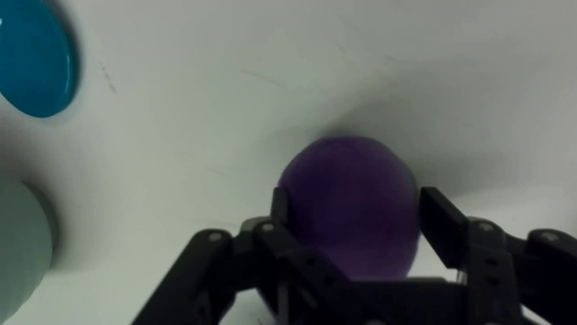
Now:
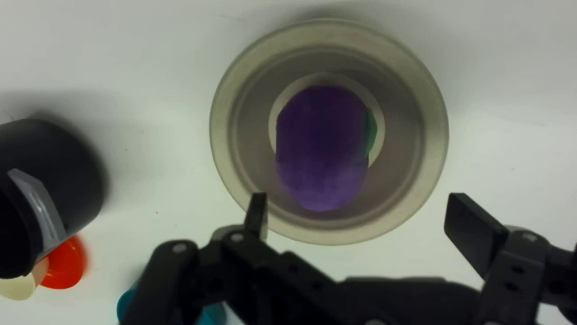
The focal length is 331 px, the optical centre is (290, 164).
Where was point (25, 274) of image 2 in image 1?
out of view
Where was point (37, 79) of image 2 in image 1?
hidden
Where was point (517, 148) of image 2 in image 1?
out of view
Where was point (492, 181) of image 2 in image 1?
out of view
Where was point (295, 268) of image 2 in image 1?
on the gripper
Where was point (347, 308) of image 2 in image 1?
on the gripper
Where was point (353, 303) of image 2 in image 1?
on the gripper
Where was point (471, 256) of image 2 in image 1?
on the gripper
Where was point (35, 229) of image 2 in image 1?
out of view
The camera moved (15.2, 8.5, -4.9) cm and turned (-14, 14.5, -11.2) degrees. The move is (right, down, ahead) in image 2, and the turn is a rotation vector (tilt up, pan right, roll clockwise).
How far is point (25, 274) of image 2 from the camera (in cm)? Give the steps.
In image 1: out of view, so can't triangulate
Estimated depth ≈ 25.2 cm
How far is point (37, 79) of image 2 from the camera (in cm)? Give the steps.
In image 1: hidden, so can't triangulate
Estimated depth ≈ 28.2 cm
